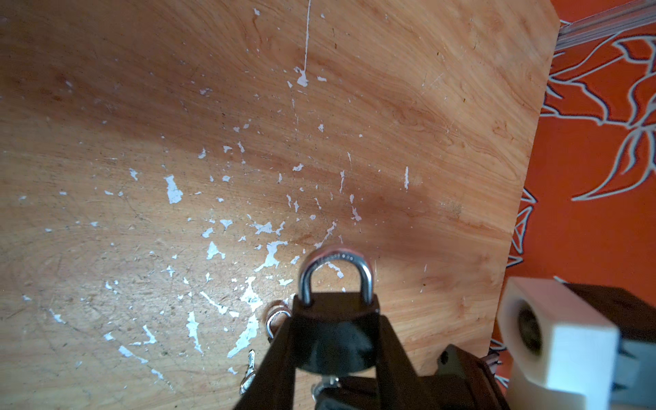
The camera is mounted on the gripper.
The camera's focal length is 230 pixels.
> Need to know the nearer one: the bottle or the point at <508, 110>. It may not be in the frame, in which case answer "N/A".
N/A
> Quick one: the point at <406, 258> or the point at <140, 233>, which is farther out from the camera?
the point at <406, 258>
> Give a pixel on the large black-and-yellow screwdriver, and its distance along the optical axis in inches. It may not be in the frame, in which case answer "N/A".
N/A
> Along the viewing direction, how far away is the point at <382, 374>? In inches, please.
3.0 inches
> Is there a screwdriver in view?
no
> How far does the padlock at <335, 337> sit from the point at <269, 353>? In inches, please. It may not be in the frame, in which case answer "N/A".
0.9 inches
